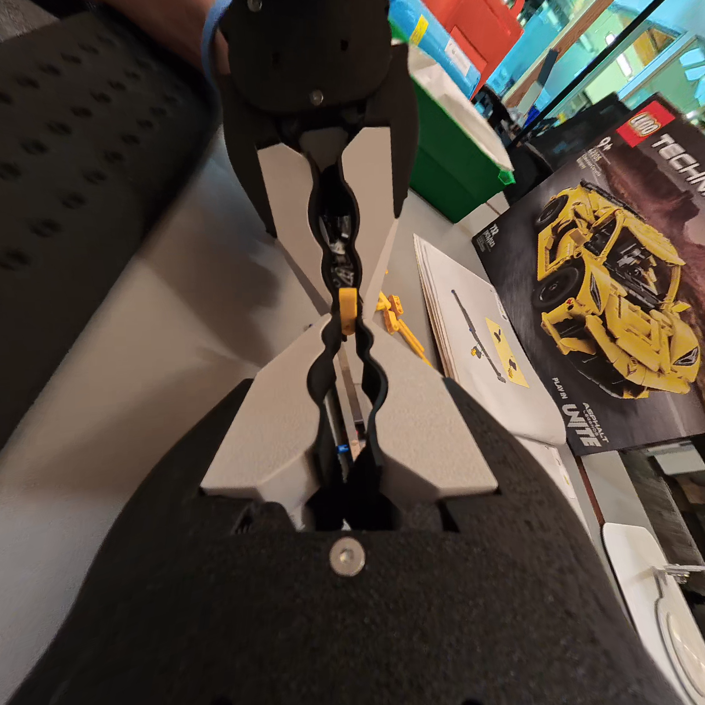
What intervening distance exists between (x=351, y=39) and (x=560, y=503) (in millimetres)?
186

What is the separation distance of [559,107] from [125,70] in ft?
21.919

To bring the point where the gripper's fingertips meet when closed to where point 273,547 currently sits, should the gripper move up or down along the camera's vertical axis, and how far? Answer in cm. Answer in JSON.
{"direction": "down", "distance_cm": 4.9}

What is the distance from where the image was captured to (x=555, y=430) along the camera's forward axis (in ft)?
1.122

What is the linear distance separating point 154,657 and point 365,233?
0.153m

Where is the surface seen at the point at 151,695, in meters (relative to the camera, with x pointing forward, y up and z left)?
(0.037, -0.043, 0.025)

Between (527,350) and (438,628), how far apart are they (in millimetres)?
469

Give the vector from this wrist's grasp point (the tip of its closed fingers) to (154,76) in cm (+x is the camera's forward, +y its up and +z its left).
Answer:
(6.0, 18.2, 14.1)

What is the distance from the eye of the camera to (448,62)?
913mm

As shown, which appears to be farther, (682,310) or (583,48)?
(583,48)

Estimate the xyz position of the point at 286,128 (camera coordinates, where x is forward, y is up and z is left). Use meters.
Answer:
(0.141, 0.107, 0.031)

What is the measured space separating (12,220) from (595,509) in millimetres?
541

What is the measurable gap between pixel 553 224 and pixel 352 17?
1.390ft

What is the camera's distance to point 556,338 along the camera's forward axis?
409 millimetres

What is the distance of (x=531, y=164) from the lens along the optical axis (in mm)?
1007

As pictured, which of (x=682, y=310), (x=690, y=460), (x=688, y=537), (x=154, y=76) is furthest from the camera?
(x=690, y=460)

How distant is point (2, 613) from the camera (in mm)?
93

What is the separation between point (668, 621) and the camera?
311 millimetres

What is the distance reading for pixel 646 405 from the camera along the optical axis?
332 mm

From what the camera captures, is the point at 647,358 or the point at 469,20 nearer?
the point at 647,358

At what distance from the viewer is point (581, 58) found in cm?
412.7

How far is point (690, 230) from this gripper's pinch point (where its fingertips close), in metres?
0.423

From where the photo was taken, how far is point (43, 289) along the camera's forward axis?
0.121 metres

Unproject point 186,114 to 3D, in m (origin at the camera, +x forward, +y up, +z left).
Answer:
(0.216, 0.174, 0.121)

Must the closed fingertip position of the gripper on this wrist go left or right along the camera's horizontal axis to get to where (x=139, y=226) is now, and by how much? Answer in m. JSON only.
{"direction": "left", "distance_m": 0.119}

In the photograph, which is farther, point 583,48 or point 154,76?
point 583,48

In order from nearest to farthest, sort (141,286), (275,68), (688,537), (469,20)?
1. (275,68)
2. (141,286)
3. (469,20)
4. (688,537)
